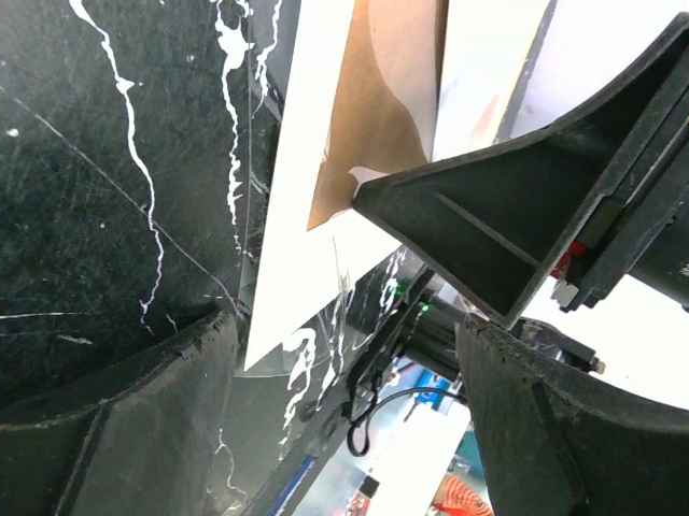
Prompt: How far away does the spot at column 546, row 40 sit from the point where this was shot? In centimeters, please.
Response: Maybe 46.0 cm.

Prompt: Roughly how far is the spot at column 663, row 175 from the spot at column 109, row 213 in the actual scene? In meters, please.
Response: I'd say 0.156 m.

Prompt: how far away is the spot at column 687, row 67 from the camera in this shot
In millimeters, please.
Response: It's 118 mm away.

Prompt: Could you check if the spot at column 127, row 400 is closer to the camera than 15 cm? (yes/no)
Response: Yes

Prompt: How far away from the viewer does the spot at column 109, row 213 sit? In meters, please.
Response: Approximately 0.094 m.

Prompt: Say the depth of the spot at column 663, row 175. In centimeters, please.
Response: Looks like 14.2 cm.

